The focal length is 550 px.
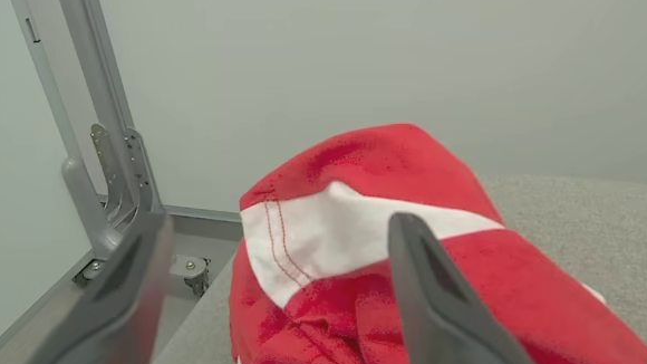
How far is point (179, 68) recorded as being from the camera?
0.813 metres

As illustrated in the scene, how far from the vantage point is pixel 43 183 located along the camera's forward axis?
2.632 ft

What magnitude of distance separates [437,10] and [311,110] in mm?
216

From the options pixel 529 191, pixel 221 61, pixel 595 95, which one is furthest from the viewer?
pixel 221 61

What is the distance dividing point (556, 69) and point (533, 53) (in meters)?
0.033

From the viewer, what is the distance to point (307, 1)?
706 millimetres

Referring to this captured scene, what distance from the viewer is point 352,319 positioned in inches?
6.68

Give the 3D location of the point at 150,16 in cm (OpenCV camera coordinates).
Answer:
(-24.9, -24.4, 77.8)

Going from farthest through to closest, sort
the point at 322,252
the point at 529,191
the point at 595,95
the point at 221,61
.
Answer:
the point at 221,61, the point at 595,95, the point at 529,191, the point at 322,252

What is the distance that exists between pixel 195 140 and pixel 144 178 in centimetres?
14.7

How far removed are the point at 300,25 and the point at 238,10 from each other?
0.090m

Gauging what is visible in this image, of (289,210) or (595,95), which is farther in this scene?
(595,95)

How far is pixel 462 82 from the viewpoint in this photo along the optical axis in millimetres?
710

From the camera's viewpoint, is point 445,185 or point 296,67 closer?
point 445,185

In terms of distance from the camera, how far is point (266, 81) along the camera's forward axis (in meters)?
0.783

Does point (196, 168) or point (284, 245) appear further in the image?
point (196, 168)

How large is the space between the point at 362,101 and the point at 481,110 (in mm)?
154

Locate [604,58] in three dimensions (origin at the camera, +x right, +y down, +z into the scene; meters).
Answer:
(0.319, -0.141, 0.651)

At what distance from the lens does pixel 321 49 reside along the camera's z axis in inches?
28.94

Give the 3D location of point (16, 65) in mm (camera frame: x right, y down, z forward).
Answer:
(-420, -163, 713)

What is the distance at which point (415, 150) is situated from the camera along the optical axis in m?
0.187

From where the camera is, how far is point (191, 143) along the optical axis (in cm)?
88.2

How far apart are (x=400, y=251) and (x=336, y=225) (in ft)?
0.246
